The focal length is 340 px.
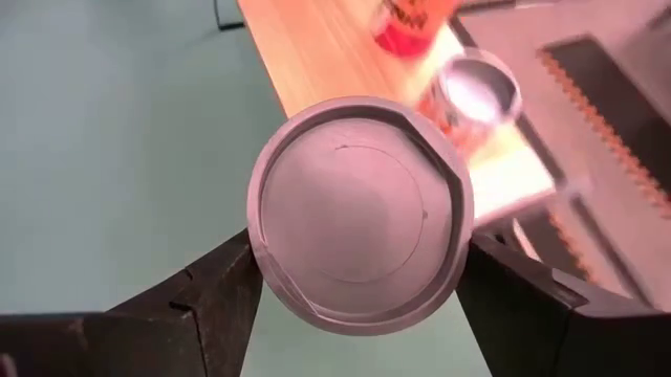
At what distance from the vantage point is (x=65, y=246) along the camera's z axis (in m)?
0.34

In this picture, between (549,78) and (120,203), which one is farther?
(549,78)

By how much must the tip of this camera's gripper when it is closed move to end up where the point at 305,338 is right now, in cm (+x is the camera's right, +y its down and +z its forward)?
(-3.9, 13.8, 23.4)

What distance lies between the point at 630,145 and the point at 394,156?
2169 millimetres

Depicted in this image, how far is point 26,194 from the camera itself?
350 mm

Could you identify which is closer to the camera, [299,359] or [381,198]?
[381,198]

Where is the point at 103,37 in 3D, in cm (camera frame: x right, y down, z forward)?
(-30.1, -19.3, 44.0)

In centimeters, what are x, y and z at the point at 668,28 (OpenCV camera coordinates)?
(212.3, -98.5, 214.0)

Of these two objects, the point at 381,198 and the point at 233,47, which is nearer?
the point at 381,198

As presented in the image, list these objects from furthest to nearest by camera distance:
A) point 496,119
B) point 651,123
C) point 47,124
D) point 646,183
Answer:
1. point 651,123
2. point 646,183
3. point 47,124
4. point 496,119

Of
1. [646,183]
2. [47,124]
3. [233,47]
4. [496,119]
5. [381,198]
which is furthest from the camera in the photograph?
[646,183]

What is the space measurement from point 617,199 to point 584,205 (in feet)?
0.62

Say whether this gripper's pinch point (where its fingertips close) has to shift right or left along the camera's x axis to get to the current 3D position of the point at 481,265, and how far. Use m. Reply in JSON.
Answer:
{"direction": "right", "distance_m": 0.027}

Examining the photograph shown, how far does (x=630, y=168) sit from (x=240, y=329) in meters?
2.13

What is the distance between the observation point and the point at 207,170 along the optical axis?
39.5cm

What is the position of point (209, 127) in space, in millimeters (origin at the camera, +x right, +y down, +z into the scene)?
(-153, -70, 418)

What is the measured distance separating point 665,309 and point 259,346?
1786 millimetres

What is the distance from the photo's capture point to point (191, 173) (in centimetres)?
39.1

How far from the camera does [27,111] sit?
1.261ft

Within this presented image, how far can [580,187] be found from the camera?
152.7 cm

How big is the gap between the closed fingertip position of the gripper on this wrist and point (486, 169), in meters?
0.21

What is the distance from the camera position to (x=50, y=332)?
34 mm

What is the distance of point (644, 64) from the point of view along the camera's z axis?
1960 millimetres

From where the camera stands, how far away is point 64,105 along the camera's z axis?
396 millimetres

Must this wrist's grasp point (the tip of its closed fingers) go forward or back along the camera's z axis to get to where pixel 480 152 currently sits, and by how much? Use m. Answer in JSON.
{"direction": "forward", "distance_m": 0.180}

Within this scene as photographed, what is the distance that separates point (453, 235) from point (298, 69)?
237 mm

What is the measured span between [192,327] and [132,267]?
1.108 feet
